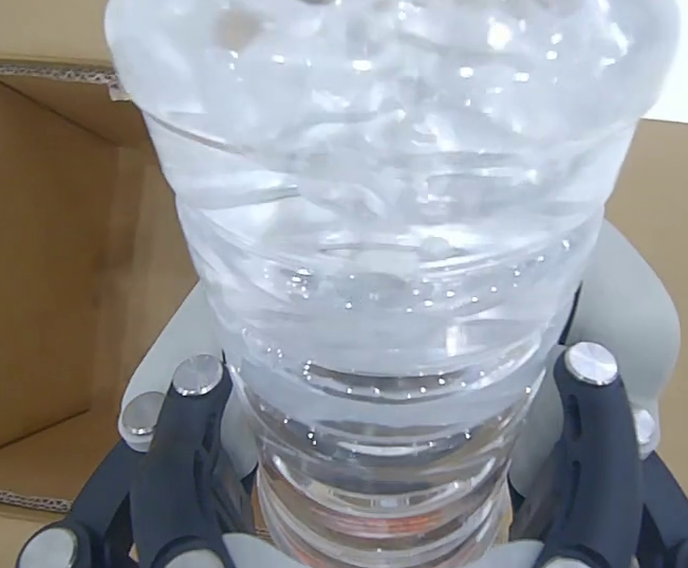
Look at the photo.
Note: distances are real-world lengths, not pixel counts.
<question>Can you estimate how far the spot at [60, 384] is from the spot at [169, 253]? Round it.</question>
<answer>Close to 12 centimeters.</answer>
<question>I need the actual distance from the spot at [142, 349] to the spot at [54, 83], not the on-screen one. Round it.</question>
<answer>22 centimeters</answer>
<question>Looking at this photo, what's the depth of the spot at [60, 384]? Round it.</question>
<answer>39 centimeters from the camera.</answer>
